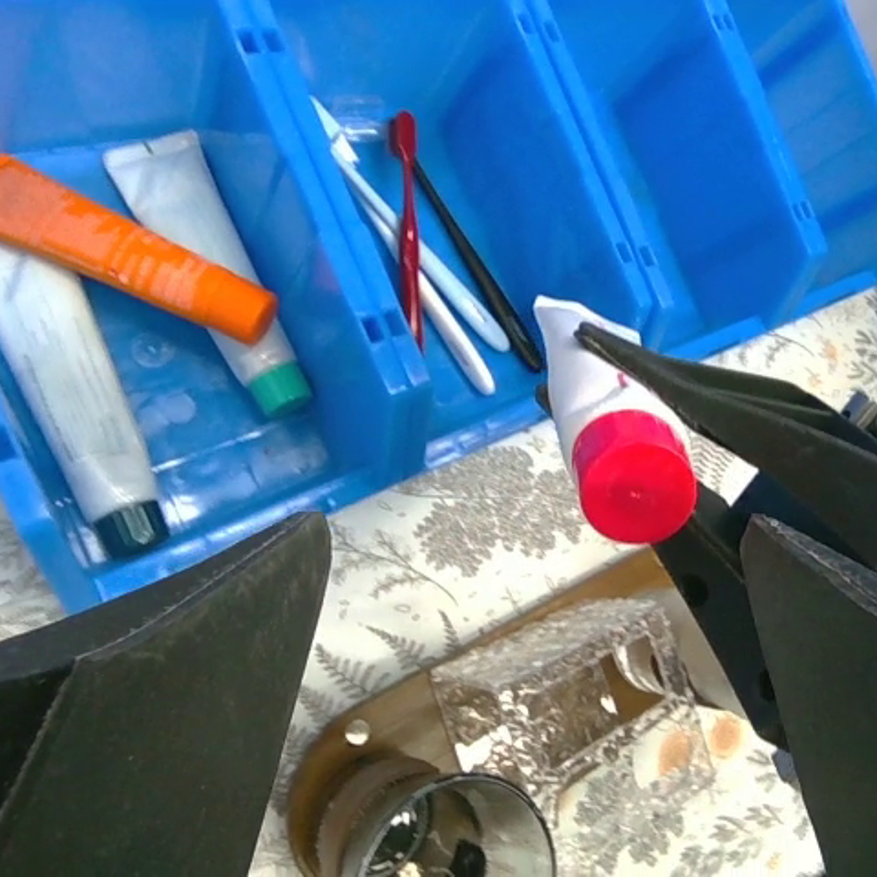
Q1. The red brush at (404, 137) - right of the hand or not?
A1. nope

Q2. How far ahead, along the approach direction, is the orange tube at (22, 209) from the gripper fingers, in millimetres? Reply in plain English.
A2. The orange tube at (22, 209) lies ahead of the gripper tips, along the gripper axis, by 209 mm.

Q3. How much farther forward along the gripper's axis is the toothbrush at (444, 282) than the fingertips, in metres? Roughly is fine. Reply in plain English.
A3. Depth-wise, along the approach, the toothbrush at (444, 282) lies in front of the fingers by 0.28 m.

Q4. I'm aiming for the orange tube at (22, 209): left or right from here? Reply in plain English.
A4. Measured against the claw, the orange tube at (22, 209) lies left.

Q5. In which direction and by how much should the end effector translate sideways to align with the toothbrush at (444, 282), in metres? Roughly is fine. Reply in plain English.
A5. Compared with the fingertips, the toothbrush at (444, 282) sits off to the side by 0.06 m left.

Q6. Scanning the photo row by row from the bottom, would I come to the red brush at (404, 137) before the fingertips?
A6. Nope.

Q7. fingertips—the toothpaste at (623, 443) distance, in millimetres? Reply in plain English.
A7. Measured from the fingertips, the toothpaste at (623, 443) is 27 mm away.

